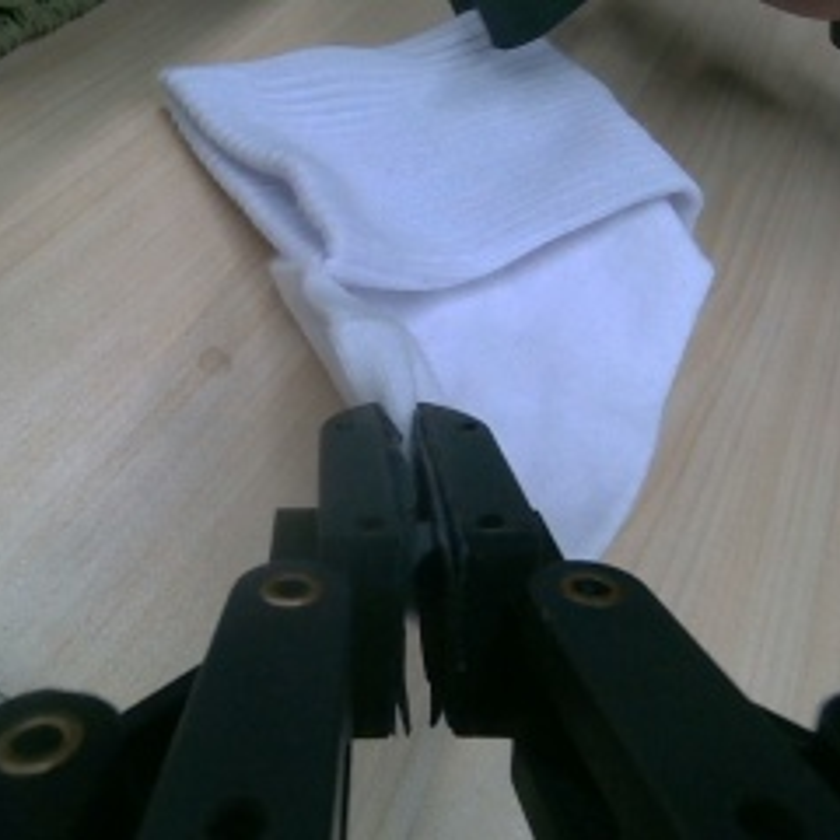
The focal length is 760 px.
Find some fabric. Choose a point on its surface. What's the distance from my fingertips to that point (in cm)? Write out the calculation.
Where the fingertips would meet: pixel (391, 470), depth ≈ 11.4 cm
Fabric: pixel (456, 187), depth ≈ 17.6 cm
Forward = object depth − fingertip depth = 17.6 − 11.4 = 6.2 cm
Right of the fingertips ≈ 2.1 cm
Down from the fingertips ≈ -6.2 cm
Total distance = √(forward² + right² + down²) = √(6.2² + 2.1² + (-6.2)²) = 9.0 cm
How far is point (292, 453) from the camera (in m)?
0.136
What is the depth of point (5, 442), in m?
0.120
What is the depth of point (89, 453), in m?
0.124
